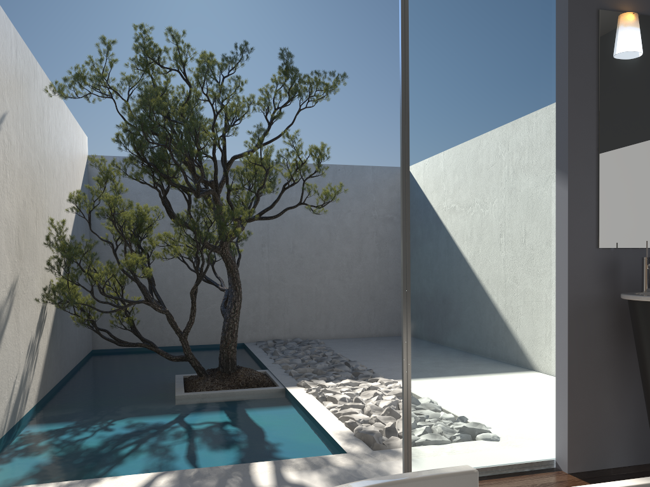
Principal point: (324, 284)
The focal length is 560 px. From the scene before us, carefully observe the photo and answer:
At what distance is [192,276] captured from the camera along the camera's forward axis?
8.31 meters

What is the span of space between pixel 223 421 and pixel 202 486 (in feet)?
4.71

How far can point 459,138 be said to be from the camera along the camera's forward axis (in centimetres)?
293

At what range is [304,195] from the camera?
8714 mm

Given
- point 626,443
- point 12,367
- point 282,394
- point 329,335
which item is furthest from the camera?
point 329,335

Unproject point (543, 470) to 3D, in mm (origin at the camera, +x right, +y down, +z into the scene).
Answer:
(1196, 1018, 3071)

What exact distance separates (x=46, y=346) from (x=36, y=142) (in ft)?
6.03

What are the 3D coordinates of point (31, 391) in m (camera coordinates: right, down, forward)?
(-2.41, 0.88, 4.60)

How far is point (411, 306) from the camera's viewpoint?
288 centimetres

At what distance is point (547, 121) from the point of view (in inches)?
121

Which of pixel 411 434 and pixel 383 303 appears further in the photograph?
pixel 383 303

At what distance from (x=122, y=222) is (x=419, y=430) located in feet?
11.8

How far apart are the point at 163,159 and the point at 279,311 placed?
4382 millimetres

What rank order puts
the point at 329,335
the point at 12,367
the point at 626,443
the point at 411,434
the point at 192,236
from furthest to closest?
1. the point at 329,335
2. the point at 192,236
3. the point at 12,367
4. the point at 626,443
5. the point at 411,434

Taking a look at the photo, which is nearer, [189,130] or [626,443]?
[626,443]

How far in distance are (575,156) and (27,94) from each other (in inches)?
167

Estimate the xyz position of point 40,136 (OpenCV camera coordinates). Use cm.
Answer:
(-257, -133, 507)

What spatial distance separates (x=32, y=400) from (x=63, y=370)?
4.36ft

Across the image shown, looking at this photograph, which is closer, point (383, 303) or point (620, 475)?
point (620, 475)

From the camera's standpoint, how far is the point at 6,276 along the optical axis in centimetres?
397

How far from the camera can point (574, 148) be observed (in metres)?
2.98

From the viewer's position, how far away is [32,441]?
386 centimetres

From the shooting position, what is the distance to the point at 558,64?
3.03 meters
